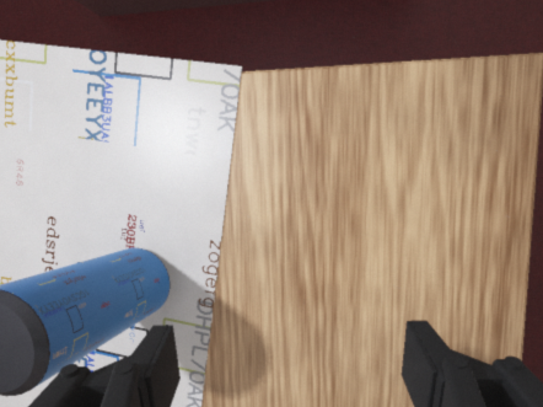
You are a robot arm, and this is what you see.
Along the gripper's forward direction, how far do the fingertips have left to the can?
A) 3 inches
B) 2 inches
B
Horizontal and vertical move so the jaws point at pixel (82, 98)?
A) left 6 inches; up 3 inches
B) left 6 inches; down 3 inches
C) right 6 inches; up 3 inches
D) right 6 inches; down 3 inches
A
Gripper needs to go left or right to reach the can?
A) right
B) left
B
How far does the TCP still need to travel forward to reach the level of pixel (399, 258)?
A) 10 inches
B) 2 inches
C) 3 inches
D) 6 inches
D
Would the gripper have to move left or right to meet pixel (399, 258)?
A) left
B) right
B
How much more must the gripper move forward for its fingers to be level with pixel (82, 98)?
A) 13 inches
B) 8 inches
B
